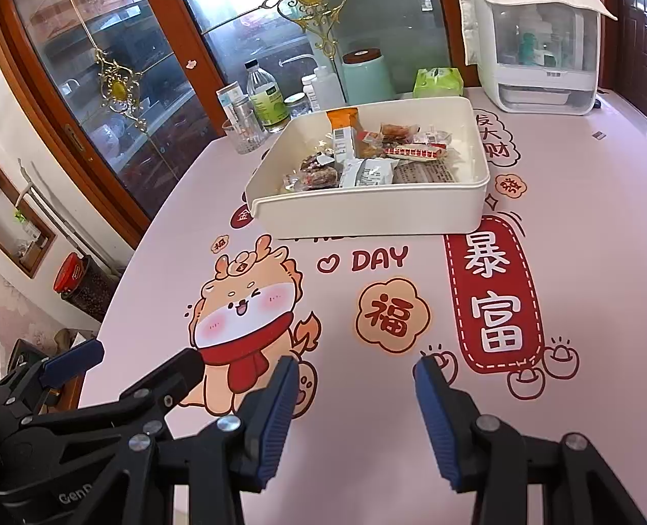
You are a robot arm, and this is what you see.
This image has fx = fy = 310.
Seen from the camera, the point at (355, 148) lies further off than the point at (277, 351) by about 131 millimetres.
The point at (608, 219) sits 293 millimetres from the camera.
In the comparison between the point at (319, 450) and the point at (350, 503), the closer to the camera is the point at (350, 503).
